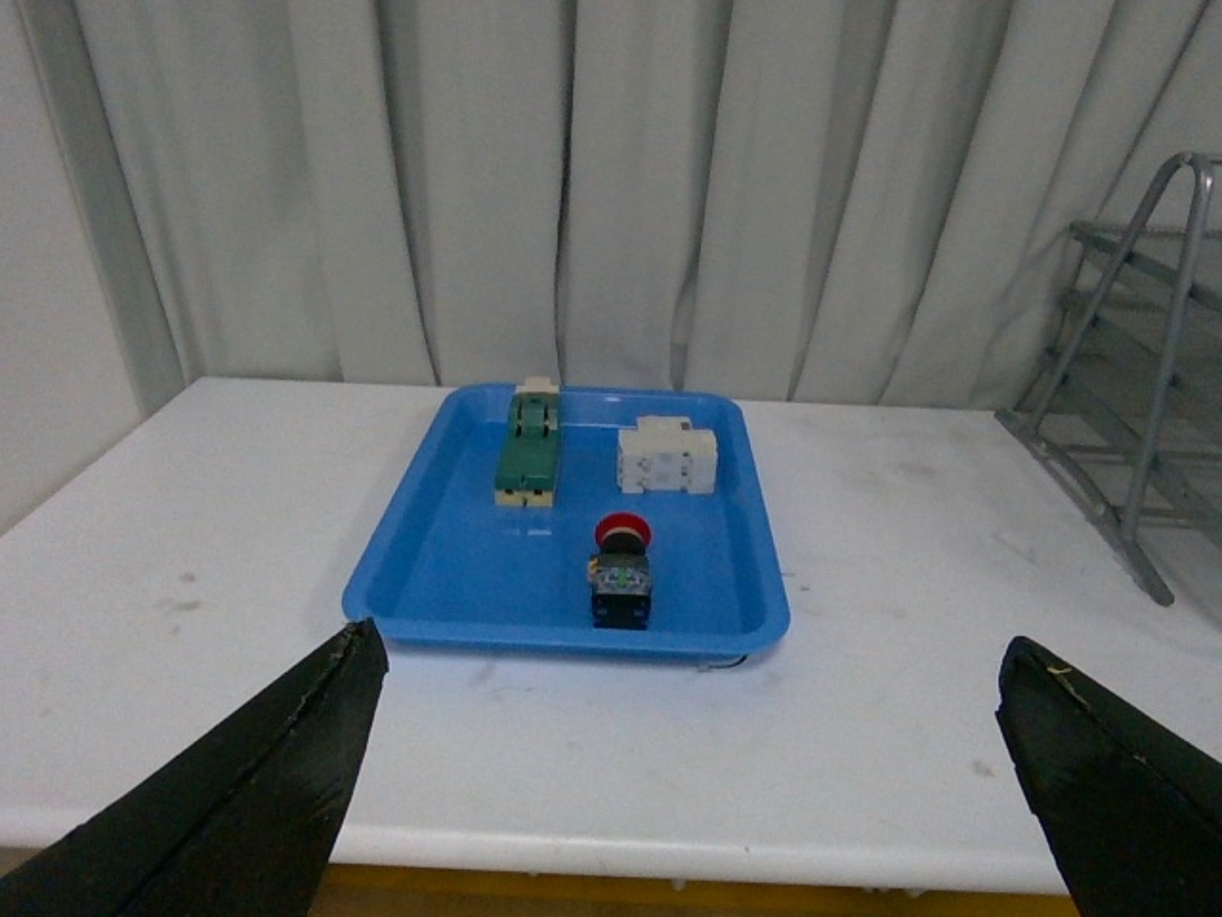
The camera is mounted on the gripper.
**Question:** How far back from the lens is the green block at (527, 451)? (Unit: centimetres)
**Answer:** 58.6 centimetres or so.

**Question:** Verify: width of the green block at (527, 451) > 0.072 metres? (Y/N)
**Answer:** N.

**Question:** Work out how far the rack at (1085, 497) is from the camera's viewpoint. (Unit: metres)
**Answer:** 0.610 metres from the camera.

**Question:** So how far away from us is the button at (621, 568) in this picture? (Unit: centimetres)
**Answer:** Approximately 46.5 centimetres.

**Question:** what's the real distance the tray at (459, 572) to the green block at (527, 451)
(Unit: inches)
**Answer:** Roughly 4.7 inches in a straight line.

